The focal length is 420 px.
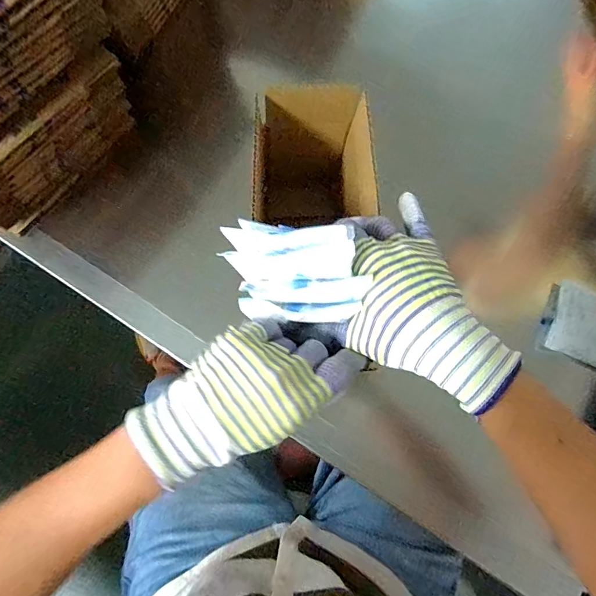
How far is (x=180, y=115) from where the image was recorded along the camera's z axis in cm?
74.5

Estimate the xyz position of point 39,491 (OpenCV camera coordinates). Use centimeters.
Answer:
(-16.8, 12.6, 26.7)

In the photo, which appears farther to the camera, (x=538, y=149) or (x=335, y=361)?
(x=538, y=149)

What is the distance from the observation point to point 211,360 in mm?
267

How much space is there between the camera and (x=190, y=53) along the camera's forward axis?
0.692 meters

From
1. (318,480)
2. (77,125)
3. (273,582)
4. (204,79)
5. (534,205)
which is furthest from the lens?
(534,205)

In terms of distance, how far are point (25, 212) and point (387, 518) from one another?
1.862ft

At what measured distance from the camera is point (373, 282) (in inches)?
10.96

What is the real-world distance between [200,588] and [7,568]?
0.742 ft

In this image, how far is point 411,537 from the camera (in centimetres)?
48.1

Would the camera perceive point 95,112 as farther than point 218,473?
No

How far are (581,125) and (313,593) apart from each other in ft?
2.645

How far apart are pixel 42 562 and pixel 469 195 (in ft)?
3.587

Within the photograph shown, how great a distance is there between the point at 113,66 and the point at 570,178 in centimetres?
78.2

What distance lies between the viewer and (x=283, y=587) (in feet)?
1.310

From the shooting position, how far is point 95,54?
1.385 feet

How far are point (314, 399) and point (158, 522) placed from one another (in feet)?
1.295

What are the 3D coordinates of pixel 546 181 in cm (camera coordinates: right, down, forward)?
(49.0, -22.7, 84.2)

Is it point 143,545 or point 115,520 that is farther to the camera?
point 143,545

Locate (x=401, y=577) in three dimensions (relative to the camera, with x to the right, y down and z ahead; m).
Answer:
(0.118, 0.319, 0.474)

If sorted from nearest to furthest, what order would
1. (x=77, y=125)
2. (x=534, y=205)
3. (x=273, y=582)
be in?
1. (x=273, y=582)
2. (x=77, y=125)
3. (x=534, y=205)

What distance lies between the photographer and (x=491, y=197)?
40.25 inches

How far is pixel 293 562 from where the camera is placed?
0.433 m
